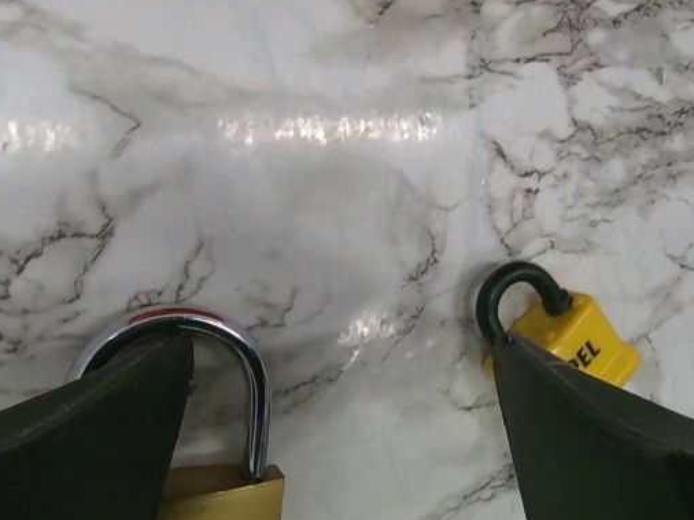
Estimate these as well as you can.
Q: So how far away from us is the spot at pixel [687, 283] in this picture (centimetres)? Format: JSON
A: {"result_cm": 24.9}
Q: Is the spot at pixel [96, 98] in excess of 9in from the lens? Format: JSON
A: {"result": false}
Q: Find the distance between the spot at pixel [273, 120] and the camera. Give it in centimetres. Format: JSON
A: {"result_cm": 15.8}
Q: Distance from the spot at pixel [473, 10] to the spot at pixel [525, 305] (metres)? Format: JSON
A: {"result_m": 0.108}
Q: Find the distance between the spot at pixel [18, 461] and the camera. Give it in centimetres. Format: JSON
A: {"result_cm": 7.6}
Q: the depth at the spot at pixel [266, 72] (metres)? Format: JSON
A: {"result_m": 0.155}
